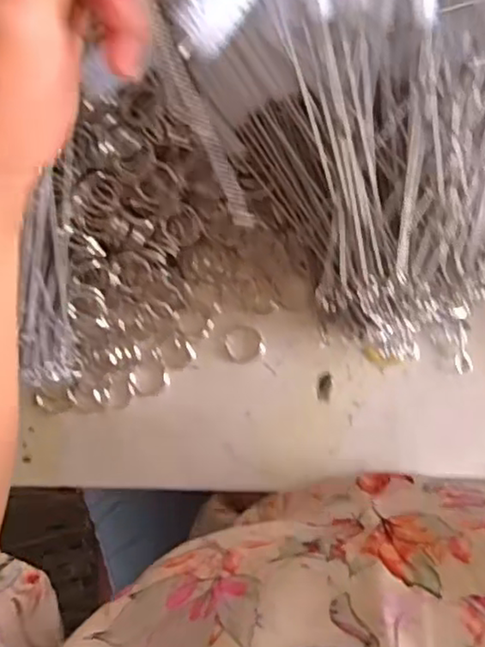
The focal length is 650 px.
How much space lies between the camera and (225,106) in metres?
0.387

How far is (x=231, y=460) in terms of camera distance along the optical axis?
0.438 m

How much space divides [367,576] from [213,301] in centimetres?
22.4

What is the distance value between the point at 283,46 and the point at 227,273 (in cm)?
14.4

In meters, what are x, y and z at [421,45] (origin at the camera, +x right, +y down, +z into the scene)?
(0.088, -0.136, 0.326)

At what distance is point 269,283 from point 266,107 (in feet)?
0.359

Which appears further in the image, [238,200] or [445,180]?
[238,200]

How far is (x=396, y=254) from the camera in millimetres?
365

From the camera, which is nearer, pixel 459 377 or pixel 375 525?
pixel 375 525

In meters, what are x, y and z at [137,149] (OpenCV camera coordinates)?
(-0.064, -0.106, 0.406)

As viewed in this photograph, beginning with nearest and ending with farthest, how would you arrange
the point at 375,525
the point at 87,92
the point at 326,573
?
the point at 326,573 → the point at 375,525 → the point at 87,92

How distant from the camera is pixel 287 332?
1.394ft

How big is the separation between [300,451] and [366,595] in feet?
0.614

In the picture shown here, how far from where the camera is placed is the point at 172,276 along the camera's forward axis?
42.9cm

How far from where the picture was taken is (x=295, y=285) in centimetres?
42.2

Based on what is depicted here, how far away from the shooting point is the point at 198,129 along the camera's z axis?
409mm

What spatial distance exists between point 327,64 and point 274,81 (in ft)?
0.109

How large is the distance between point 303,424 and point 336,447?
0.026m

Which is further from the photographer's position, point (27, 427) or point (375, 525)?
point (27, 427)

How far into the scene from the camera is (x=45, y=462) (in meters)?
0.448

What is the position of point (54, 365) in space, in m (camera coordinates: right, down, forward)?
(-0.122, 0.028, 0.424)

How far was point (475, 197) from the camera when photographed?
35.6 cm

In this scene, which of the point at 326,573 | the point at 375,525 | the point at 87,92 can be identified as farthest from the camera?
the point at 87,92
